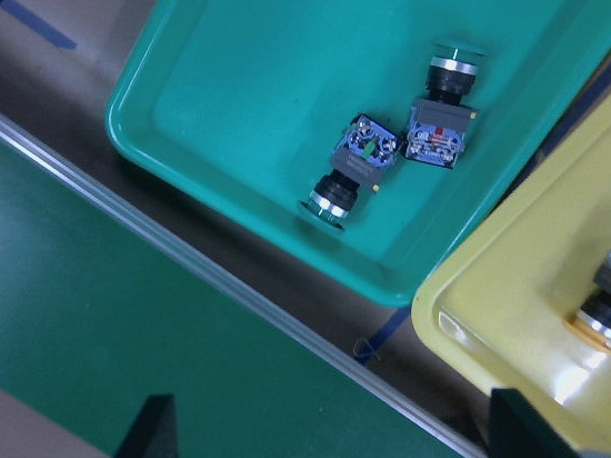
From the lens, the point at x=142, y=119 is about 13.6 in away.
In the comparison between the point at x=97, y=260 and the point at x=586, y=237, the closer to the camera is the point at x=97, y=260.
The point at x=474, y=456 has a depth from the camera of 13.9 in.
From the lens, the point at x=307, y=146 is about 14.1 in away.
